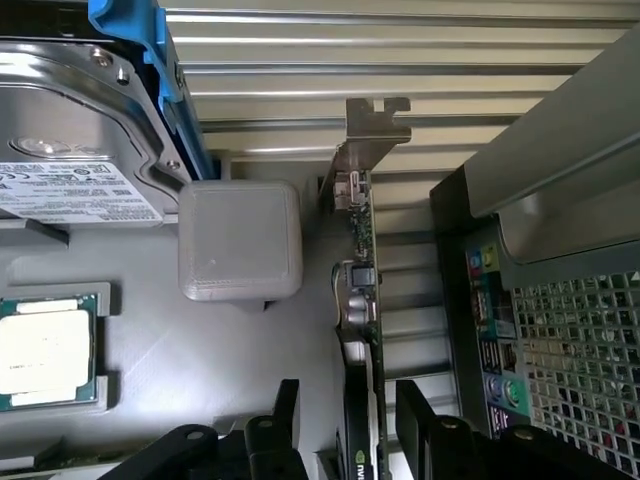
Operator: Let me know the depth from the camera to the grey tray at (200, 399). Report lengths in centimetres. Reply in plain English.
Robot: Its depth is about 21.1 centimetres.
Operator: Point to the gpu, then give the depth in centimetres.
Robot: (362, 261), 16.2 centimetres
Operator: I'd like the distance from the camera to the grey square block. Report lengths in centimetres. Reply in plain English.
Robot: Looks like 8.9 centimetres.
